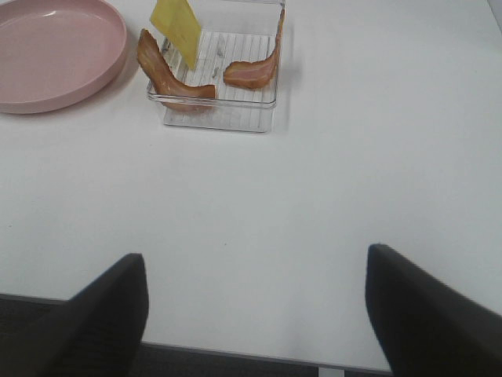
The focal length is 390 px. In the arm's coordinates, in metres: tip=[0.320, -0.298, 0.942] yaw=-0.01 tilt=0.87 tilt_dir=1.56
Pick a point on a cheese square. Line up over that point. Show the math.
Cheese square: pixel (178, 31)
Going straight down, the gripper lands at: (242, 346)
Error right in the image ≈ -0.075 m
Error up in the image ≈ 0.334 m
Image right, in the arm's axes = (cos(yaw), sin(yaw)) = (cos(-0.01), sin(-0.01)) = (1.000, -0.010)
Image up, in the arm's axes = (-sin(yaw), cos(yaw)) = (0.010, 1.000)
Move = error right · image right + error up · image up = -0.075 · (1.000, -0.010) + 0.334 · (0.010, 1.000) = (-0.072, 0.335) m
Goal = tip + move = (0.320, -0.298) + (-0.072, 0.335) = (0.248, 0.037) m
Distance to move = √((-0.072)² + 0.335²) = 0.343 m
Lined up before the move (within 0.02 m)? 0.343 ≥ 0.02, so no
